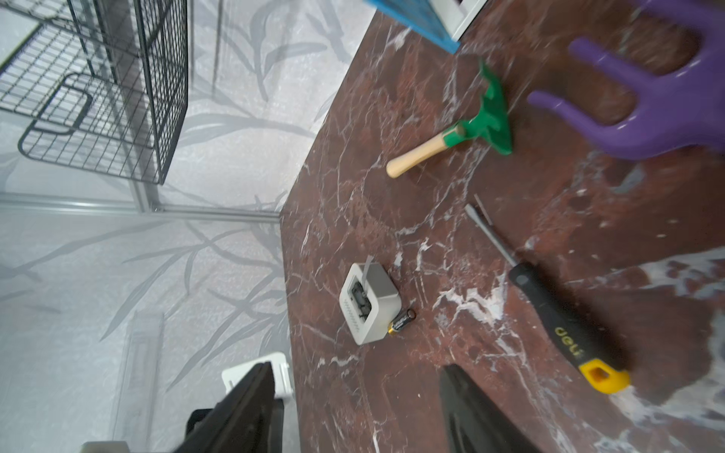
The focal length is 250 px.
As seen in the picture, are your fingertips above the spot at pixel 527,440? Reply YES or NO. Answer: YES
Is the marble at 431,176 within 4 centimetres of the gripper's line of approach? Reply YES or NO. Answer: NO
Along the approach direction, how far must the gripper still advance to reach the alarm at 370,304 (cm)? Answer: 21.5 centimetres
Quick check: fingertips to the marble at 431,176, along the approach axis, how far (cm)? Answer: 23.9 centimetres
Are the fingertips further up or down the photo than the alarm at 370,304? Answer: Down
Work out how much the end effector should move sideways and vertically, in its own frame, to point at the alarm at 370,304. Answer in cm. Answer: Right 2.1 centimetres, down 16.3 centimetres
